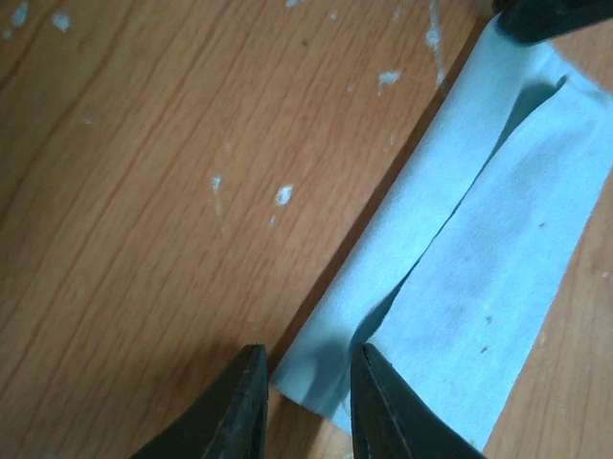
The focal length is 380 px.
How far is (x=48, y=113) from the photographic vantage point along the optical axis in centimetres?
9.2

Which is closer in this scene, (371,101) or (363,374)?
(363,374)

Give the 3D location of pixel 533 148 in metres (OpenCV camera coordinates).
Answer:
(0.072, -0.026, 0.116)

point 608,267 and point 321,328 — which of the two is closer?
point 321,328

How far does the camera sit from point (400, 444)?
57mm

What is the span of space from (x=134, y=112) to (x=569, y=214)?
13.5 cm

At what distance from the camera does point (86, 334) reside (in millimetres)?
90

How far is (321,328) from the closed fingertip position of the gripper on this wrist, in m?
0.010

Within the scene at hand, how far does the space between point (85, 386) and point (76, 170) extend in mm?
53

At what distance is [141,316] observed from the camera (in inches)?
3.65

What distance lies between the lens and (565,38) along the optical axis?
0.127 metres

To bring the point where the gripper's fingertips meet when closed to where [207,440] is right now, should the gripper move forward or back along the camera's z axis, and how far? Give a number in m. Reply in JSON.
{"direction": "back", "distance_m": 0.040}

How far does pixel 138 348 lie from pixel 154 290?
1.5 cm

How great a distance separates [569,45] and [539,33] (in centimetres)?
2.5

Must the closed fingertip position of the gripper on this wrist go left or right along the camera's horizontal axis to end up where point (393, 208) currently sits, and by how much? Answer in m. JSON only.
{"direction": "right", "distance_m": 0.024}

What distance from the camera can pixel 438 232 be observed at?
0.108 meters

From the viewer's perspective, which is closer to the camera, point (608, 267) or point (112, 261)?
point (112, 261)

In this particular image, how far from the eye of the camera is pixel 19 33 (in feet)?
0.300

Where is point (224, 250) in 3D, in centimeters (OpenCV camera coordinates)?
(-2.1, 0.5, 9.8)

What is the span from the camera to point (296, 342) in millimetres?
98

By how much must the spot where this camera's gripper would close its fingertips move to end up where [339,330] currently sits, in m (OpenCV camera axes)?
(0.008, -0.009, 0.004)

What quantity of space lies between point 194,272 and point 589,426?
0.131 meters

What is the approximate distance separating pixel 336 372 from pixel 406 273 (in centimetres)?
3.3

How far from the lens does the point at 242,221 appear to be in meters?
0.100

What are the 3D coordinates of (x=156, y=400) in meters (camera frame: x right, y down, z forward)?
(-0.036, 0.042, 0.092)
